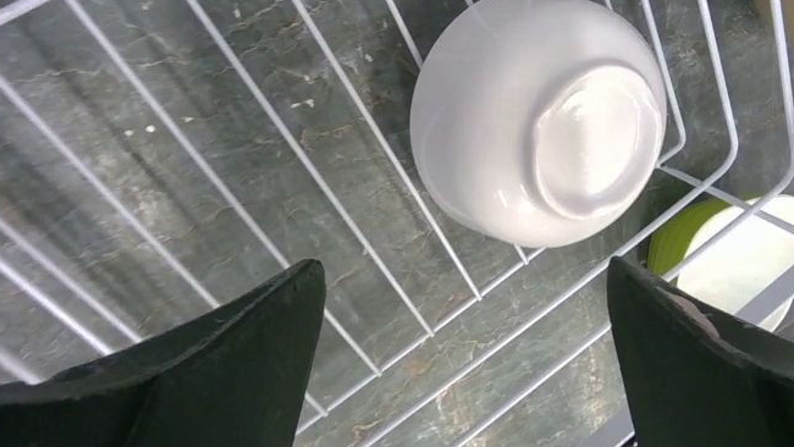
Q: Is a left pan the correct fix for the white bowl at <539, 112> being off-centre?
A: no
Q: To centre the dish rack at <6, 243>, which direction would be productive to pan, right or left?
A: left
